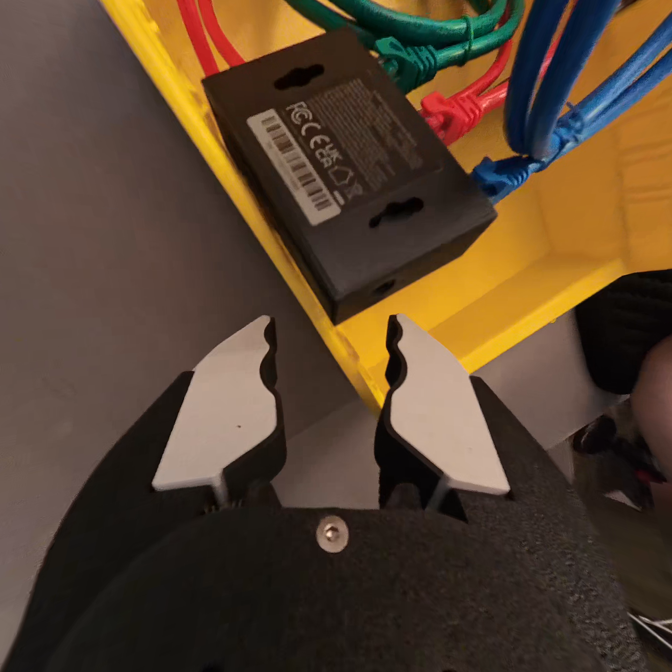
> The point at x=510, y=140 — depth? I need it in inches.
about 3.3 inches
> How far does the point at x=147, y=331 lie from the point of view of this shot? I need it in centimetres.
about 18.7 centimetres
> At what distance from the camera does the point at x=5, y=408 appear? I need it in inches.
about 7.2 inches
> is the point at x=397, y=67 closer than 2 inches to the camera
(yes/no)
no
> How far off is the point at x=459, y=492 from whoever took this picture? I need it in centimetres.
about 6.0 centimetres
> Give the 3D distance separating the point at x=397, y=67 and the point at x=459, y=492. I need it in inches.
about 5.2 inches
